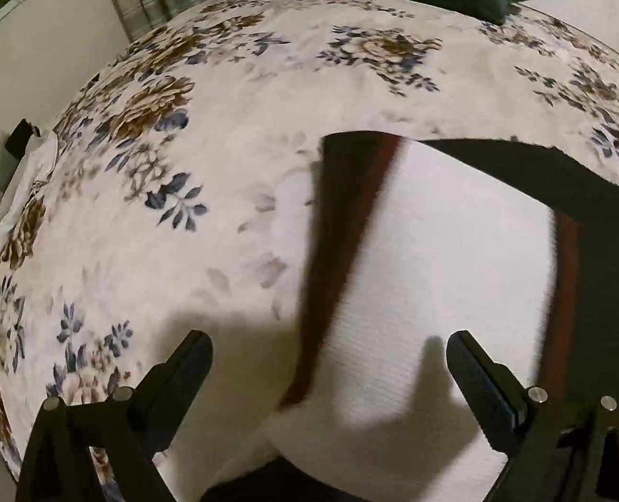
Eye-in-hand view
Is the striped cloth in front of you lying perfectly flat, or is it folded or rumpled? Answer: It is folded and rumpled rather than lying perfectly flat.
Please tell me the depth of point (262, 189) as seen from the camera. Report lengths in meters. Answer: Approx. 0.240 m.
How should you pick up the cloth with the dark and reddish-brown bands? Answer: Pinch a raised fold or edge of it between your fingers and lift gently, taking care not to grab the floral fabric underneath.
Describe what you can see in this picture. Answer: Your two dark gripper fingers are over a white cloth item with dark and reddish-brown bands, which lies on a cream fabric surface patterned with brown and blue flowers.
